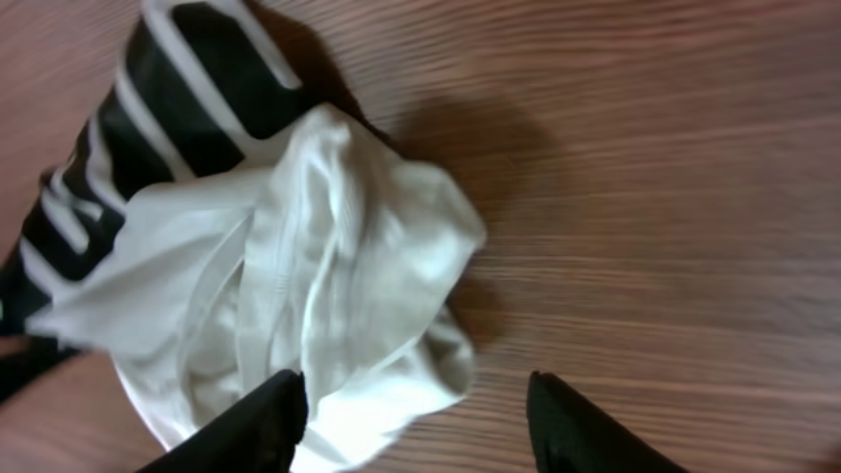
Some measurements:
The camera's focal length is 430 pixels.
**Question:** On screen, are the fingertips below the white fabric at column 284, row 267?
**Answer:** Yes.

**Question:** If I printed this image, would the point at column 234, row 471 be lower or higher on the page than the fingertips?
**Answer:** In the image, the point at column 234, row 471 appears lower than the fingertips.

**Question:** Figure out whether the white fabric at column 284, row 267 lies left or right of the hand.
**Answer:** Left, I think.

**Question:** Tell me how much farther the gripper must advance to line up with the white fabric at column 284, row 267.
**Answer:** 7.1 cm along the approach axis.

